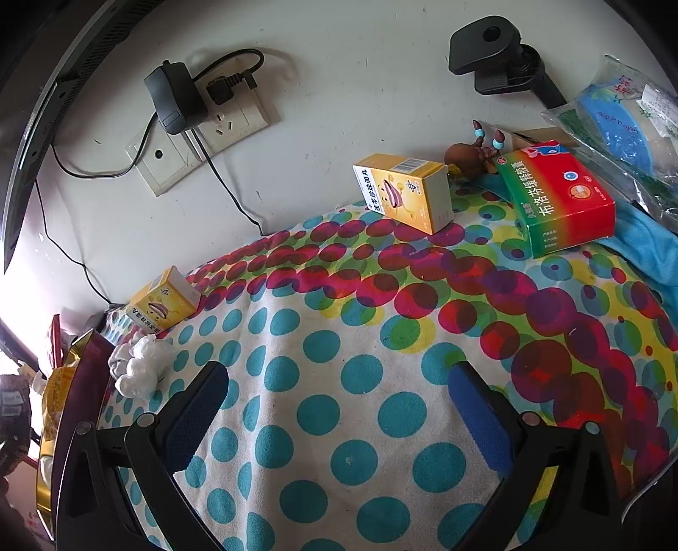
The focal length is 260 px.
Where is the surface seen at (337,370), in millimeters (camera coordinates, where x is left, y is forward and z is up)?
(0, 147, -48)

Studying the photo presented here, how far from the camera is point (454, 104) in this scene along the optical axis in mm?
198

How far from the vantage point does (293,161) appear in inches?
9.71

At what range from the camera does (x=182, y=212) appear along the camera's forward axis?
0.908ft

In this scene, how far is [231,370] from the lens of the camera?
178mm

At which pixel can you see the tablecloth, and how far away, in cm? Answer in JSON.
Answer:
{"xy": [360, 339], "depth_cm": 15.6}

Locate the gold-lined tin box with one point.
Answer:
(81, 403)

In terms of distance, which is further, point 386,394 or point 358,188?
point 358,188

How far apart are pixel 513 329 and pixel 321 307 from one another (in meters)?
0.127

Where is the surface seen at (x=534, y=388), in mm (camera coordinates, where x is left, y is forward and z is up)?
(-95, 92, -48)

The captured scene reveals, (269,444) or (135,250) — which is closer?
(269,444)

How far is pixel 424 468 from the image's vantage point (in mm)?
92

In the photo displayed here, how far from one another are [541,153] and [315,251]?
227mm

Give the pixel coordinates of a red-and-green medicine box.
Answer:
[559,199]

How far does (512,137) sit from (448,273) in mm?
184

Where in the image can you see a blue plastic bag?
(623, 123)

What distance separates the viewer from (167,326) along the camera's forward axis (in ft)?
0.836

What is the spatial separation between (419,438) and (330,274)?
13.9cm

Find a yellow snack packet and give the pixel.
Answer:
[57,394]

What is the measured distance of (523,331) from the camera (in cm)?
11.4

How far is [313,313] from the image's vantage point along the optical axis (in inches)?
7.23

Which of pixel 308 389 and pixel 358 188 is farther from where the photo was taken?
pixel 358 188
